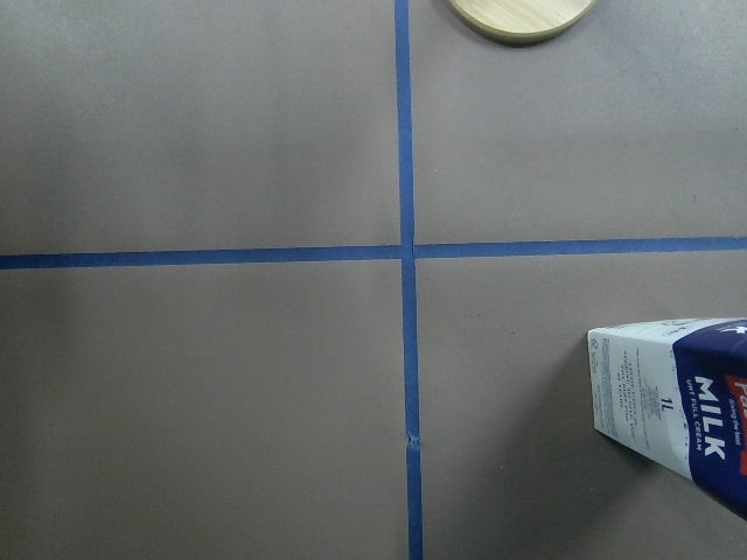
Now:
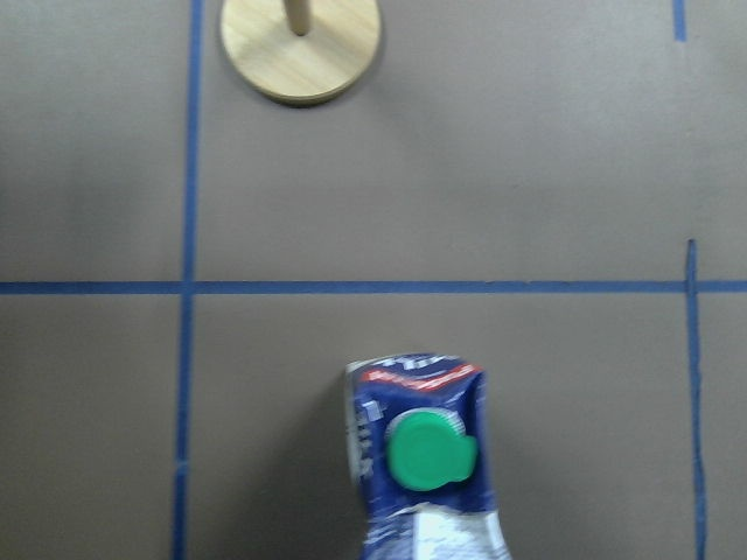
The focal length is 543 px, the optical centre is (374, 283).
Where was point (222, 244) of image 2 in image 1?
[443, 202]
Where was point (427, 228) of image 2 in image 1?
[669, 177]
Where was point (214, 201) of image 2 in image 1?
[431, 155]
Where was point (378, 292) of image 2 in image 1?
[617, 250]
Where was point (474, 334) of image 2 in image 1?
[724, 294]
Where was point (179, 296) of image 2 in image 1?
[399, 262]
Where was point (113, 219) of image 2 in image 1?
[324, 179]
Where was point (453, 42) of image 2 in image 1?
out of view
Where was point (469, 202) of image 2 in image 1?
[715, 147]
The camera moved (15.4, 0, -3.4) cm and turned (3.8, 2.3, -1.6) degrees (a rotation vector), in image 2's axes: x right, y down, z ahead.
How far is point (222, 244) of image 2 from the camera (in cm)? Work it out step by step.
Same point in image 1: (443, 202)
Lens distortion: small
Corrected for the turn = (443, 202) rotated by (-3.8, -2.3, 1.6) degrees = (422, 240)
Shift in x = 422 − 222 = 200 px
Pixels from centre = 422 − 374 = 48 px
Depth = (focal length × move right − pixels from centre × move ahead) / shift = (543 × 15.4 − 48 × (-3.4)) / 200 = (8362.2 − (-163.2)) / 200 = 8525.4 / 200 = 42.6 cm
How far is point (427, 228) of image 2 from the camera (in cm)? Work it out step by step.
Same point in image 1: (669, 177)
Lens distortion: small
Corrected for the turn = (669, 177) rotated by (-3.8, -2.3, 1.6) degrees = (641, 223)
Shift in x = 641 − 427 = 214 px
Pixels from centre = 641 − 374 = 267 px
Depth = (focal length × move right − pixels from centre × move ahead) / shift = (543 × 15.4 − 267 × (-3.4)) / 214 = (8362.2 − (-907.8)) / 214 = 9270 / 214 = 43.3 cm
